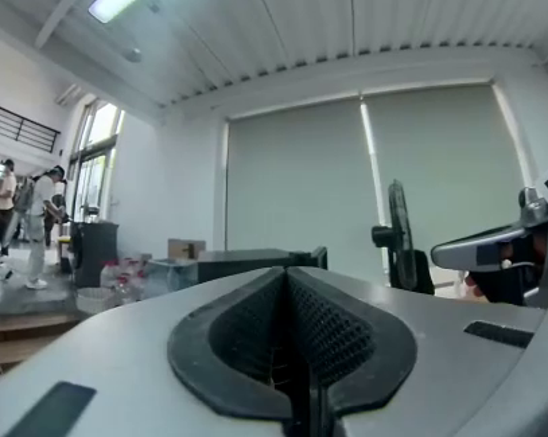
The camera's distance to point <155, 196> comes out to two hundred seventy-nine centimetres.
From where the picture was taken, point <103, 74> is about one hundred seventy-six centimetres away.
The distance from the camera to point <334, 219> is two hundred nineteen centimetres.
The distance separating point <334, 219> and point <365, 30> is roughly two hundred thirteen centimetres.
In this image, the depth of point <365, 30> is roughly one hundred forty-two centimetres.
